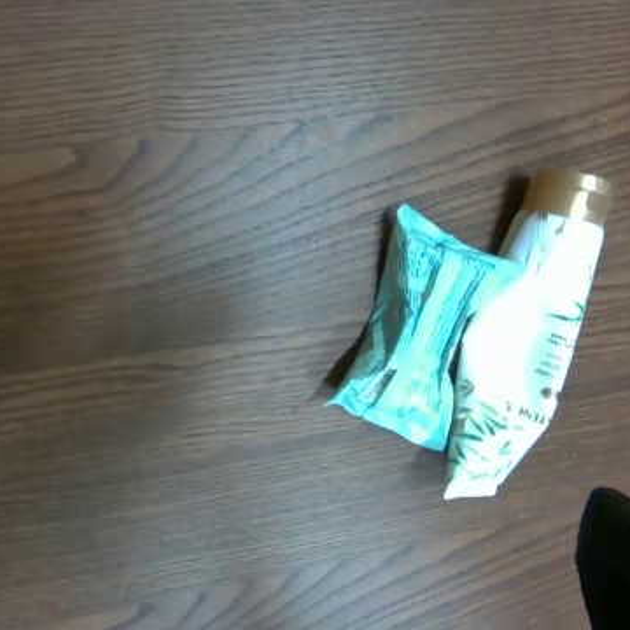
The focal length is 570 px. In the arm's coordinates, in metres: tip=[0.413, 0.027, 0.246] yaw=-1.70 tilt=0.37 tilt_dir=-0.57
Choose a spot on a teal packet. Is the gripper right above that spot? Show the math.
Teal packet: at (443, 277)
Spot straight below the gripper: (202, 321)
Error right in the picture ~ 0.133 m
Error up in the picture ~ 0.029 m
Picture right, in the arm's axes = (cos(yaw), sin(yaw)) = (cos(-1.70), sin(-1.70)) = (-0.129, -0.992)
Picture up, in the arm's axes = (-sin(yaw), cos(yaw)) = (0.992, -0.129)
Move = error right * picture right + error up * picture up = 0.133 * (-0.129, -0.992) + 0.029 * (0.992, -0.129) = (0.012, -0.136) m
Goal = tip + move = (0.413, 0.027) + (0.012, -0.136) = (0.425, -0.109) m
Distance to move = sqrt(0.012**2 + (-0.136)**2) = 0.137 m
Lined up (within 0.02 m)? 0.137 >= 0.02, so no
